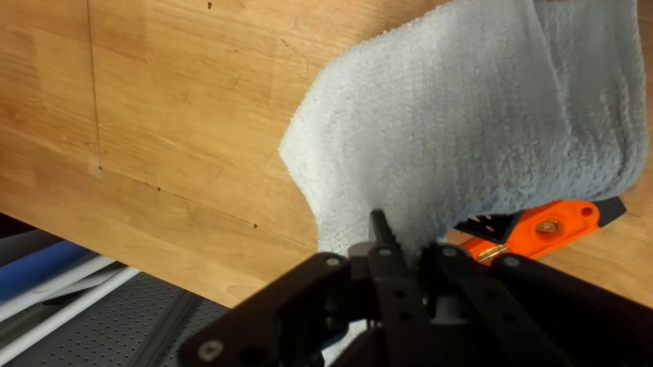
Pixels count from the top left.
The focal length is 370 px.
* **the point at (173, 85) camera range (meters):** 0.413
* **the point at (501, 285) camera range (meters):** 0.101
* **estimated depth of the point at (428, 352) (meters):** 0.075
* **range to the point at (29, 204) (meters):** 0.566
* **viewer distance to the point at (252, 31) (meters):** 0.364
